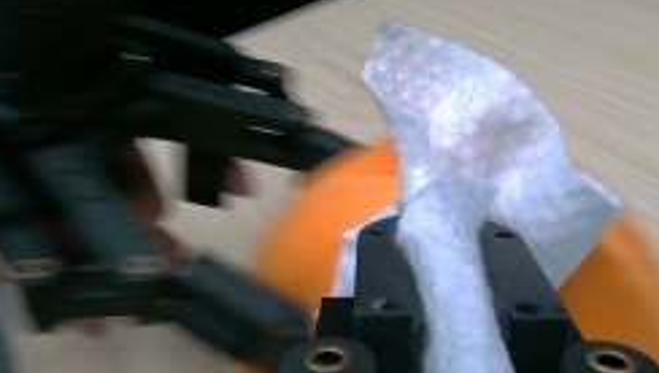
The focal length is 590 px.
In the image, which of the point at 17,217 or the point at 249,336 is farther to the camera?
the point at 17,217

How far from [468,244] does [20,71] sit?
13.1 cm

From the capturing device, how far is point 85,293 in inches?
5.33

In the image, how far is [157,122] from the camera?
0.604 feet

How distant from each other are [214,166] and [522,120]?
0.114 metres

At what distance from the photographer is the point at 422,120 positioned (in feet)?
0.426

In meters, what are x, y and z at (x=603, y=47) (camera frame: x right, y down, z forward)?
(0.195, -0.099, 0.408)

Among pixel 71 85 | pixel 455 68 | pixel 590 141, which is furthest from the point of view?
pixel 590 141

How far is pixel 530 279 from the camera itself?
83 millimetres

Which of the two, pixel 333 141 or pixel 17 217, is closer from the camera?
pixel 17 217

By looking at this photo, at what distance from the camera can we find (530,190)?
0.119 m

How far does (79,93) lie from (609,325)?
15.1 cm

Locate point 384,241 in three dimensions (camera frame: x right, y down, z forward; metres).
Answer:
(0.009, 0.009, 0.095)

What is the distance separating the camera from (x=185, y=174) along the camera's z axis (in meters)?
0.211

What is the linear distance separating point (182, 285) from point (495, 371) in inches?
3.32

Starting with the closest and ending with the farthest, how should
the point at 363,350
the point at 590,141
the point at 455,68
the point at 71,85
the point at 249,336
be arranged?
1. the point at 363,350
2. the point at 249,336
3. the point at 455,68
4. the point at 71,85
5. the point at 590,141

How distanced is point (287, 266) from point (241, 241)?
187 millimetres

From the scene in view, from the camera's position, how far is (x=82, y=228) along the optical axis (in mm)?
144

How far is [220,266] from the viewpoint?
0.136m

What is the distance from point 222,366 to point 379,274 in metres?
0.193

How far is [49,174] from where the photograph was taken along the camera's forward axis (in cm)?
15.2

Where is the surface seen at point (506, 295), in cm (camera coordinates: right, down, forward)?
(2.5, 1.5, 7.9)
